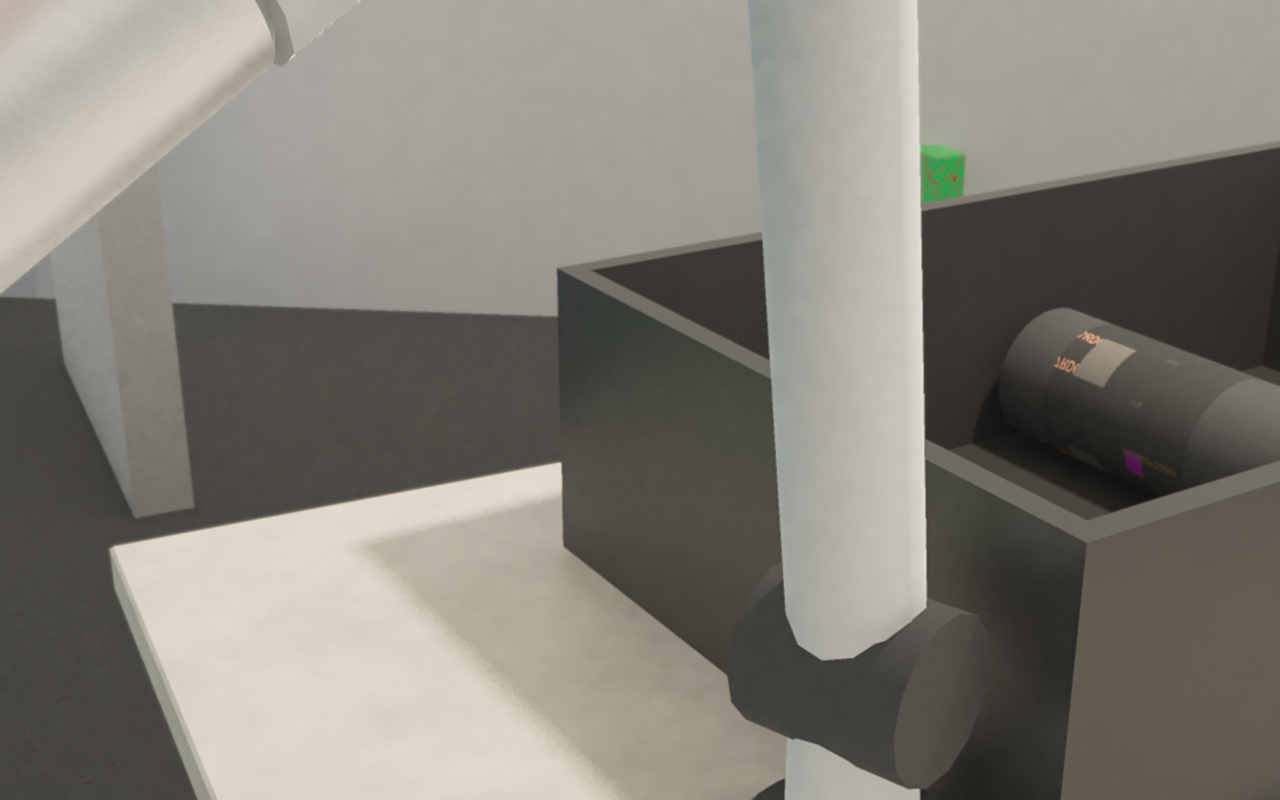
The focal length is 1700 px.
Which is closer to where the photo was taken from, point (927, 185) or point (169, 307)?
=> Point (169, 307).
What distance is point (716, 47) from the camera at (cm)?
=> 331cm.
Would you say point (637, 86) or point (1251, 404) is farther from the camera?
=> Point (637, 86).
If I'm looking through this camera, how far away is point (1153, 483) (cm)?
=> 101cm.
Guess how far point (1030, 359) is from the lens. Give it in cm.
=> 109cm.
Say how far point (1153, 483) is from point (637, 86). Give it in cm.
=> 245cm.
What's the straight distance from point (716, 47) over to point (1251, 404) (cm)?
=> 245cm.
